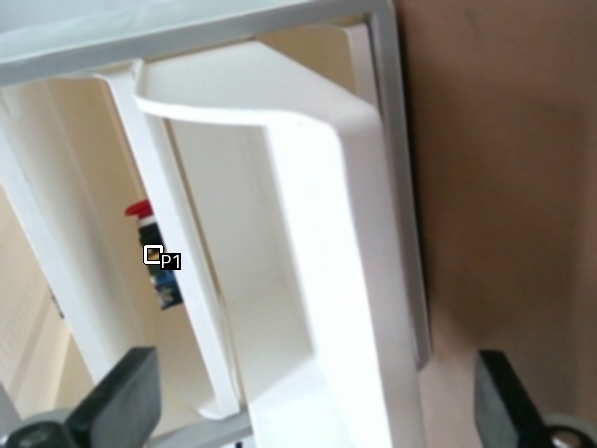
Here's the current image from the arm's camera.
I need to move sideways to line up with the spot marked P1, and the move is 12 cm left.
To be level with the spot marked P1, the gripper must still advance 20 cm.
